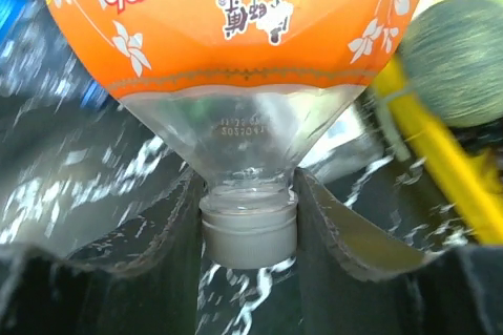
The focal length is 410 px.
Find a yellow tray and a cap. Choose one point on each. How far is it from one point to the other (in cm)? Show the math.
Yellow tray: at (498, 221), depth: about 40.7 cm
Cap: at (244, 237), depth: about 11.6 cm
Gap across the image: about 25.3 cm
Depth gap = 40.7 - 11.6 = 29.1 cm
Total distance = sqrt(gap across the image^2 + depth gap^2) = sqrt(25.3^2 + 29.1^2) = 38.6 cm
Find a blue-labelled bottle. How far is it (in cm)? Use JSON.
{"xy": [5, 24], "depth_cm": 38.1}
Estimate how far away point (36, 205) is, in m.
0.389
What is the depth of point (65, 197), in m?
0.396
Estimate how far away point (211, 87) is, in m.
0.099
